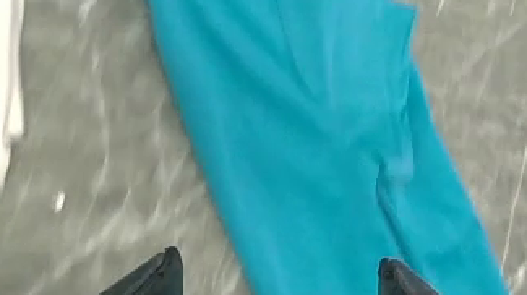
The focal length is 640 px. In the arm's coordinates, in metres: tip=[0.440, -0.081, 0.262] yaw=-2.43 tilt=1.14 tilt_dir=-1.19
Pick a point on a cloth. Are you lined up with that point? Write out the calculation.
Cloth: at (282, 38)
Spot straight below the gripper: (42, 279)
Offset right in the image ~ 0.139 m
Offset up in the image ~ 0.166 m
Image right, in the arm's axes = (cos(yaw), sin(yaw)) = (cos(-2.43), sin(-2.43)) = (-0.757, -0.653)
Image up, in the arm's axes = (-sin(yaw), cos(yaw)) = (0.653, -0.757)
Move = offset right * image right + offset up * image up = 0.139 * (-0.757, -0.653) + 0.166 * (0.653, -0.757) = (0.003, -0.216) m
New position = tip + move = (0.440, -0.081) + (0.003, -0.216) = (0.443, -0.297) m
Distance to move = sqrt(0.003**2 + (-0.216)**2) = 0.216 m
Lined up (within 0.02 m)? 0.216 >= 0.02, so no
